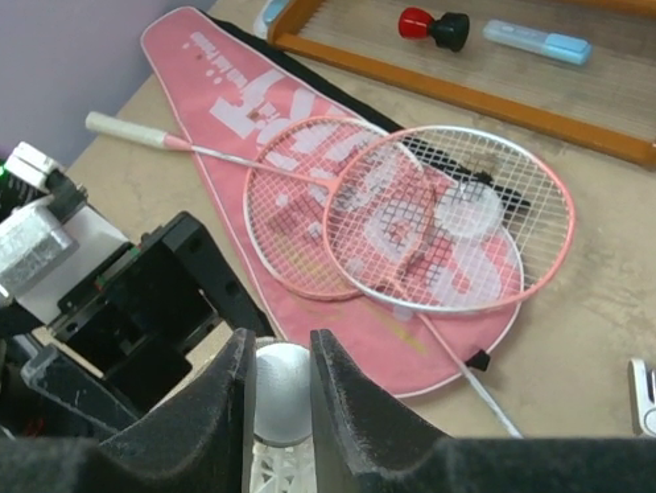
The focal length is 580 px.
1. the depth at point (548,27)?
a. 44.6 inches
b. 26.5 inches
b. 26.5 inches
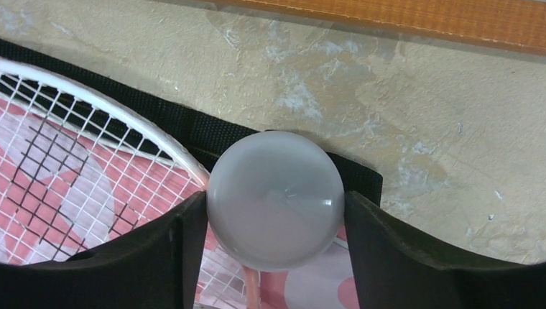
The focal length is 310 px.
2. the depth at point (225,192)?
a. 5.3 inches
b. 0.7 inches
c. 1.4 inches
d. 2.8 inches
a. 5.3 inches
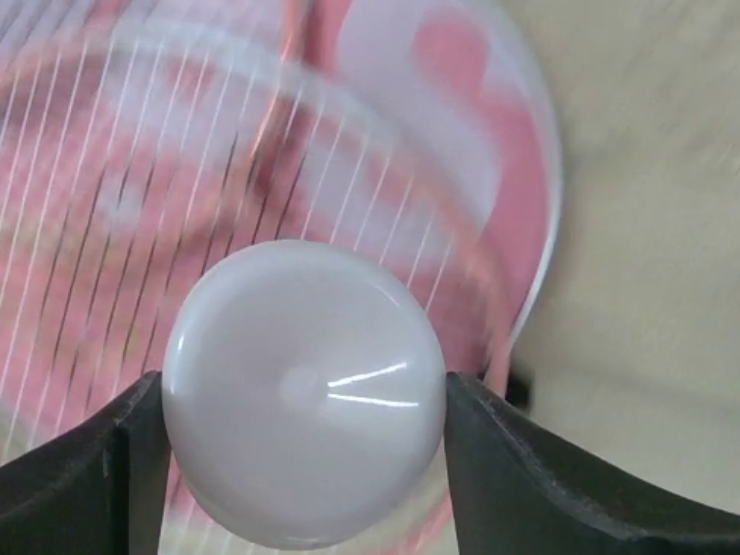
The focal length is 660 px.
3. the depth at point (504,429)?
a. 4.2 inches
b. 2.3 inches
a. 4.2 inches
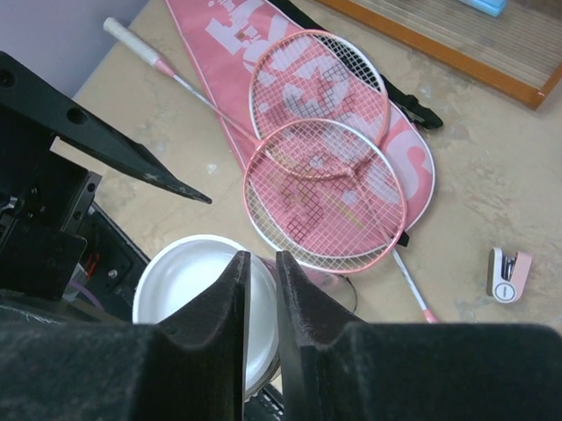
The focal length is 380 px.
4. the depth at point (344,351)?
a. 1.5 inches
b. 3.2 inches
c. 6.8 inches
a. 1.5 inches
